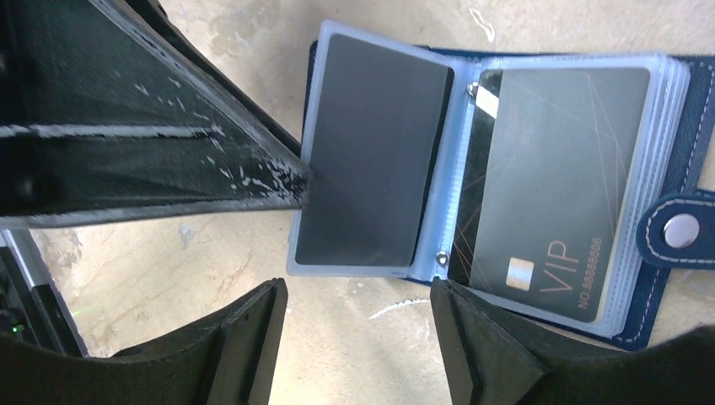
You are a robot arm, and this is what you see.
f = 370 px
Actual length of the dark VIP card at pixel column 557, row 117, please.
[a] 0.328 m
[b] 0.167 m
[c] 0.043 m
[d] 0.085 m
[d]
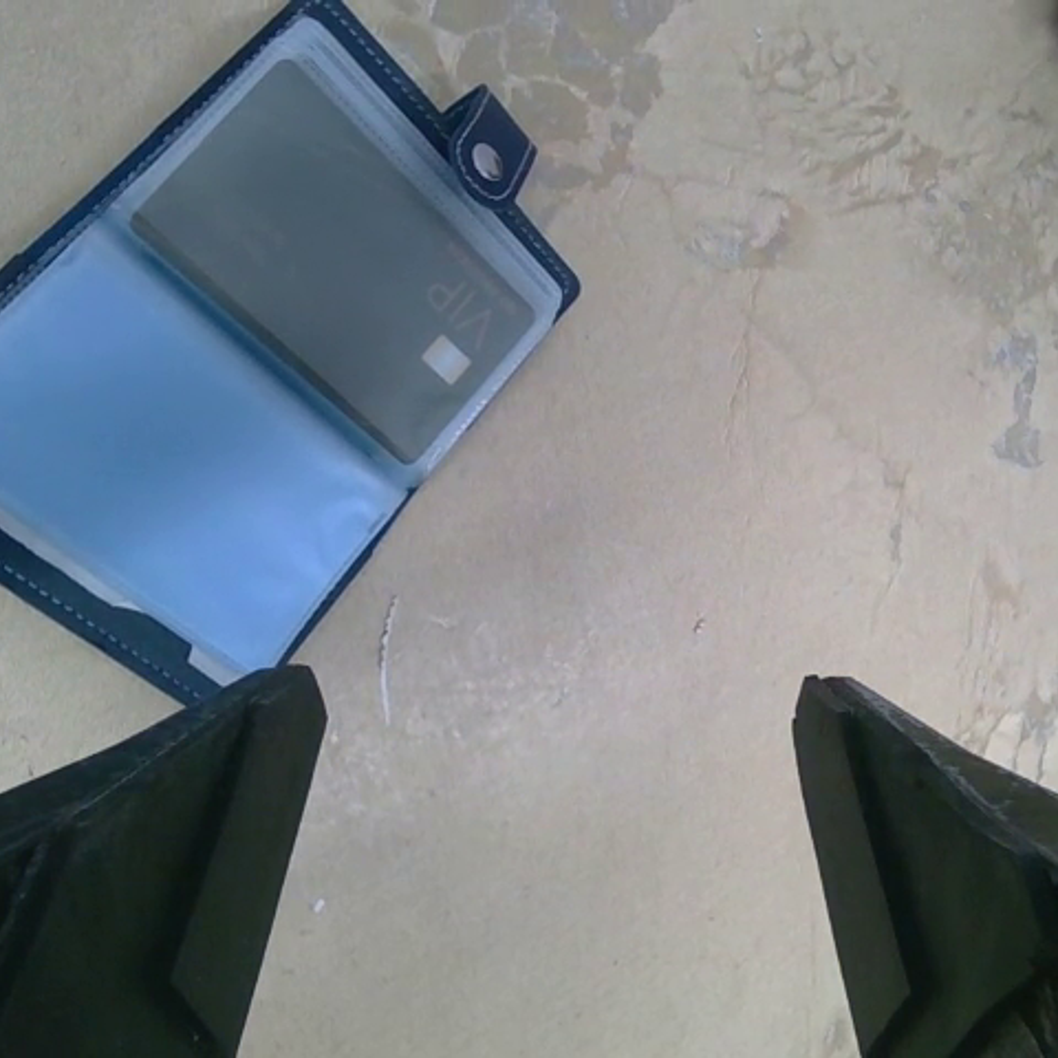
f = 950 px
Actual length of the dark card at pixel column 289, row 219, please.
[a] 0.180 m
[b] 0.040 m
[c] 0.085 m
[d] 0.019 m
[c]
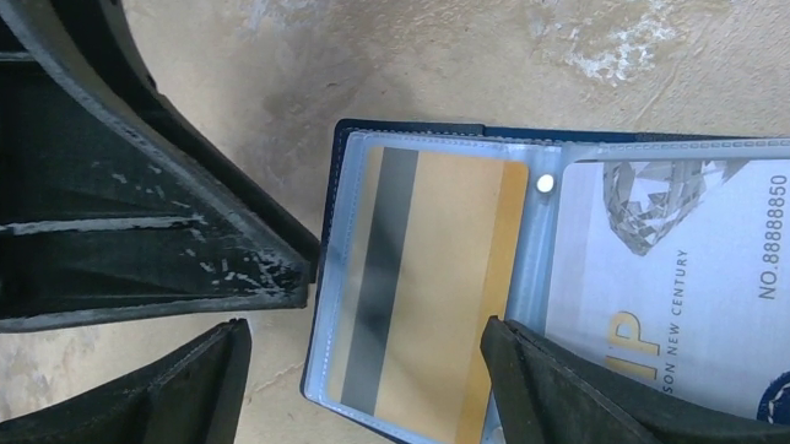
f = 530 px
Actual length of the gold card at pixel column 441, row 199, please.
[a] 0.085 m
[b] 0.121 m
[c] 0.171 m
[a]
